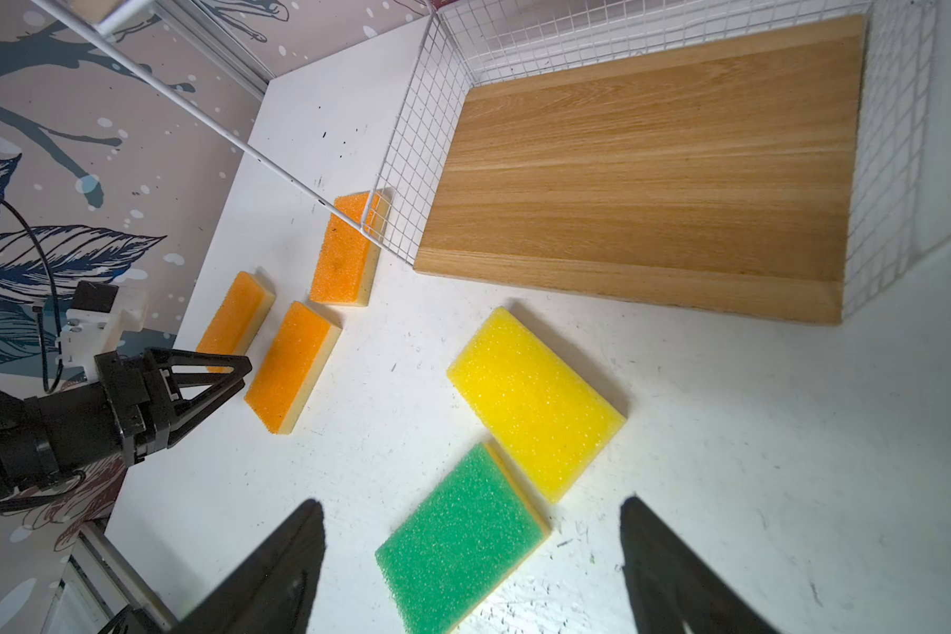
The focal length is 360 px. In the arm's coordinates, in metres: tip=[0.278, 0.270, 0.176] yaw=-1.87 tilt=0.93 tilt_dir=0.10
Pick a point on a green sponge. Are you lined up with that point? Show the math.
Green sponge: at (474, 529)
Going straight down, the gripper lands at: (583, 481)
Error right in the image: about -0.072 m
Error up in the image: about -0.028 m
Image right, in the arm's axes = (cos(yaw), sin(yaw)) = (cos(-1.87), sin(-1.87)) = (-0.295, -0.956)
Image up, in the arm's axes = (-sin(yaw), cos(yaw)) = (0.956, -0.295)
Move = error right * image right + error up * image up = -0.072 * (-0.295, -0.956) + (-0.028) * (0.956, -0.295) = (-0.006, 0.077) m
New position = tip + move = (0.278, 0.270) + (-0.006, 0.077) = (0.272, 0.347) m
Distance to move = sqrt((-0.006)^2 + 0.077^2) = 0.077 m
Lined up (within 0.02 m)? 0.077 >= 0.02, so no
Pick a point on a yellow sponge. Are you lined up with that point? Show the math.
Yellow sponge: at (541, 410)
Going straight down, the gripper lands at: (583, 481)
Error right in the image: about -0.020 m
Error up in the image: about 0.040 m
Image right, in the arm's axes = (cos(yaw), sin(yaw)) = (cos(-1.87), sin(-1.87)) = (-0.295, -0.956)
Image up, in the arm's axes = (-sin(yaw), cos(yaw)) = (0.956, -0.295)
Move = error right * image right + error up * image up = -0.020 * (-0.295, -0.956) + 0.040 * (0.956, -0.295) = (0.044, 0.007) m
New position = tip + move = (0.278, 0.270) + (0.044, 0.007) = (0.322, 0.277) m
Distance to move = sqrt(0.044^2 + 0.007^2) = 0.045 m
Lined up (within 0.02 m)? 0.045 >= 0.02, so no
